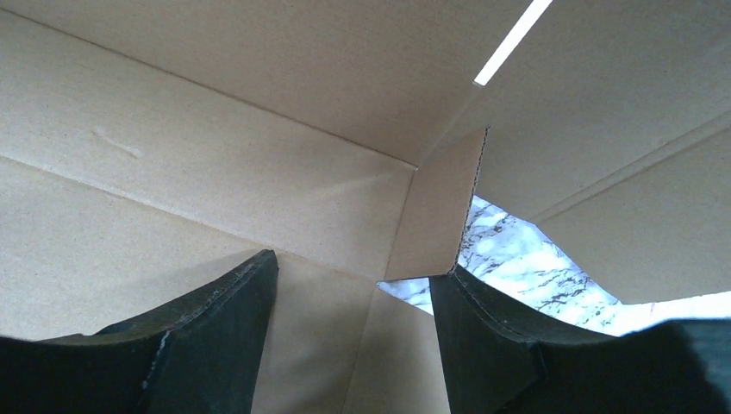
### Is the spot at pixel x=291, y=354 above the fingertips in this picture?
No.

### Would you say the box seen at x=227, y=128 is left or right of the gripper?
Left.

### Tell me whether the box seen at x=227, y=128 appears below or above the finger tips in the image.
Above.

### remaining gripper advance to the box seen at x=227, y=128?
About 1.9 in.

